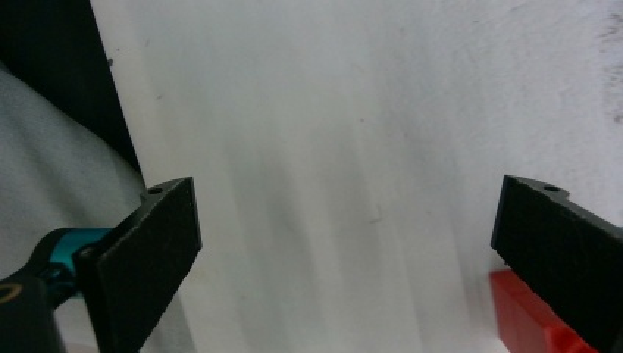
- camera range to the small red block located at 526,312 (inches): 4
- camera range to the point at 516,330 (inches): 5
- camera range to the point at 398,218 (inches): 5
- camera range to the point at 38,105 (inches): 9
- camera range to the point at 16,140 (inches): 9
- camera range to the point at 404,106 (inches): 5
